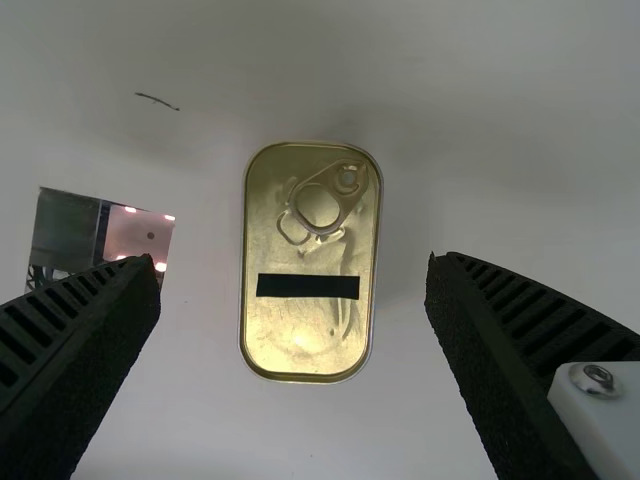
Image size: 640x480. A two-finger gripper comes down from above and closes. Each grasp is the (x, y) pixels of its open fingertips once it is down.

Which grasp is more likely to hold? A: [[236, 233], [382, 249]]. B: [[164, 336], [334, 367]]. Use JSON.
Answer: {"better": "A", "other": "finger_hits_object"}

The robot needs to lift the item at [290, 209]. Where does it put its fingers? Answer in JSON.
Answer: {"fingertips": [[228, 251], [389, 258]]}

